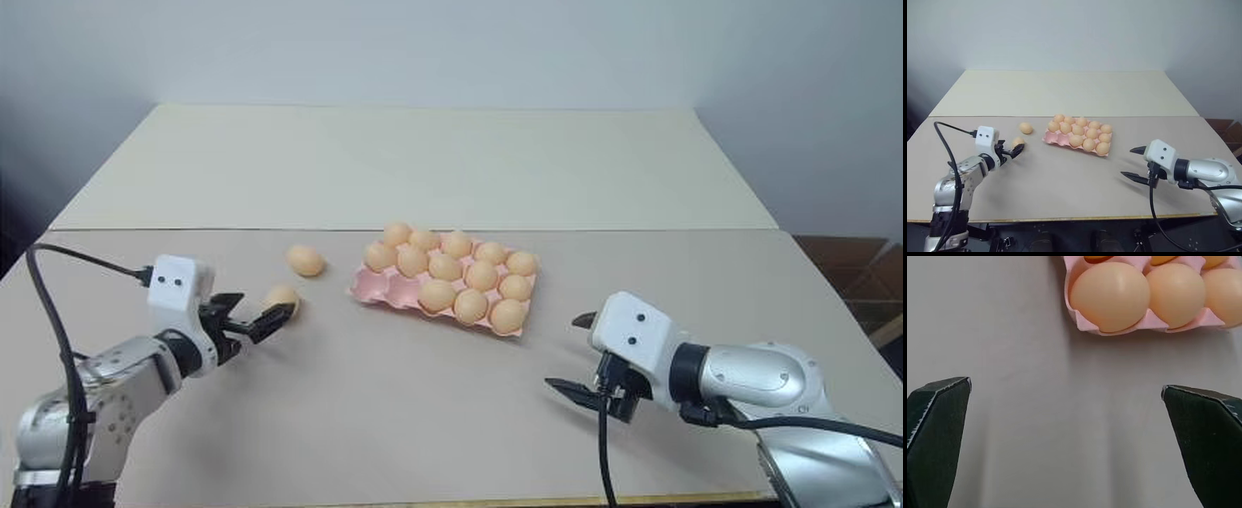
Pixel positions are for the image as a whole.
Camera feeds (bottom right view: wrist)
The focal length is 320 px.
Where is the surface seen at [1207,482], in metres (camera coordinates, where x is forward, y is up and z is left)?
(0.083, -0.025, -0.033)

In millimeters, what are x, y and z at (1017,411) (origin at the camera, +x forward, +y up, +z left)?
(166, -16, 31)

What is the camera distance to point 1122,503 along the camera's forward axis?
0.170 metres

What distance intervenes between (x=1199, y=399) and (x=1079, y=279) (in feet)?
0.381

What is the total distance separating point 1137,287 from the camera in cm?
17.1

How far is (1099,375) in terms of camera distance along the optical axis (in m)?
0.193

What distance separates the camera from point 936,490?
69 millimetres

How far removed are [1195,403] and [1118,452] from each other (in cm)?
9.8

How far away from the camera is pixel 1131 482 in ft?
0.578

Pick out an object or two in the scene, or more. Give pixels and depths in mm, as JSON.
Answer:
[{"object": "carton", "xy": [1070, 300], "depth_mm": 181}]

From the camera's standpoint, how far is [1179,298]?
0.607 ft

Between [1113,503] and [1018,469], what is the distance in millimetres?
53

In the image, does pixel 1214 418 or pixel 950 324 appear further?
pixel 950 324

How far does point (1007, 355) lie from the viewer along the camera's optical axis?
0.576 ft

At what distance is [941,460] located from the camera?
73mm

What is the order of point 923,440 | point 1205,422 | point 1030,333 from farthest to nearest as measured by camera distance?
1. point 1030,333
2. point 1205,422
3. point 923,440
